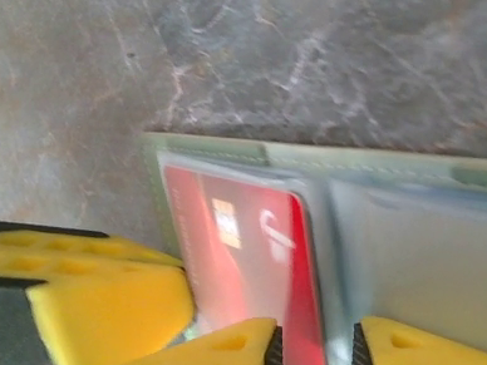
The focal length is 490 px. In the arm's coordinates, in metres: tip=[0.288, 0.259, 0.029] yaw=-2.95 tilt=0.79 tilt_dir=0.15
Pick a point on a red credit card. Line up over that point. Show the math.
Red credit card: pixel (246, 248)
Where the gripper would land: (338, 324)
Gap right in the picture: about -0.025 m
Gap up in the picture: about 0.006 m
Picture right, in the arm's axes = (cos(yaw), sin(yaw)) = (cos(-2.95), sin(-2.95)) = (-0.982, -0.190)
Picture up, in the arm's axes = (-sin(yaw), cos(yaw)) = (0.190, -0.982)
Move = gap right * picture right + gap up * picture up = -0.025 * (-0.982, -0.190) + 0.006 * (0.190, -0.982) = (0.026, -0.001) m
New position = tip + move = (0.288, 0.259) + (0.026, -0.001) = (0.314, 0.258) m
Length of the move = sqrt(0.026^2 + (-0.001)^2) = 0.026 m
Lined up before moving (within 0.02 m)? 0.026 >= 0.02, so no
